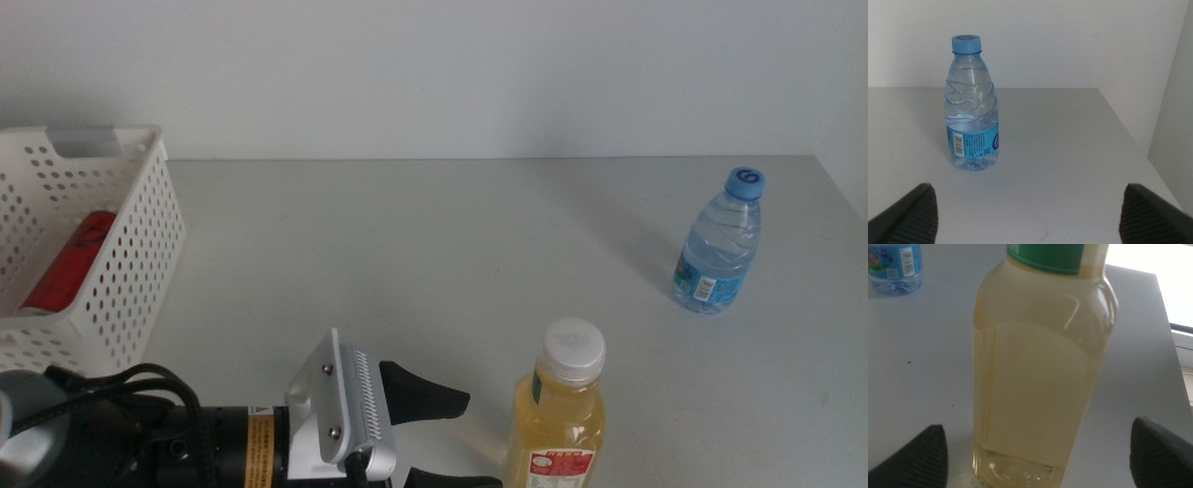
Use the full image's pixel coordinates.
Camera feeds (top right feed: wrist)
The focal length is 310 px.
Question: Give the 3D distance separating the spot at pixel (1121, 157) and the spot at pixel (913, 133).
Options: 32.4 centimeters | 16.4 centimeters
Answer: 32.4 centimeters

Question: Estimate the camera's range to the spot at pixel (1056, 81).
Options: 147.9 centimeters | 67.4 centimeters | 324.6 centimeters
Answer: 67.4 centimeters

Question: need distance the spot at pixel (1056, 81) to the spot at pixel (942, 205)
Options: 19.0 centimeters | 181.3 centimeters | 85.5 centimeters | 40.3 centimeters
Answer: 40.3 centimeters

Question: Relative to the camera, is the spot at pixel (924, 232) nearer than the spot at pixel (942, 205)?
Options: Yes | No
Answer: Yes

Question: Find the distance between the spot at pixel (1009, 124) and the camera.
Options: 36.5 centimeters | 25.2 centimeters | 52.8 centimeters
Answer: 52.8 centimeters

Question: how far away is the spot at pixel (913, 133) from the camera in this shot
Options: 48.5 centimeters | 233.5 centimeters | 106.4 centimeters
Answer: 48.5 centimeters

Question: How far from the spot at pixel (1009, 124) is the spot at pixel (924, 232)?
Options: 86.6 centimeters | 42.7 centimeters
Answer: 42.7 centimeters

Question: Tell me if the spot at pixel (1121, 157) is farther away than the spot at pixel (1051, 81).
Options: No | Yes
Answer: No

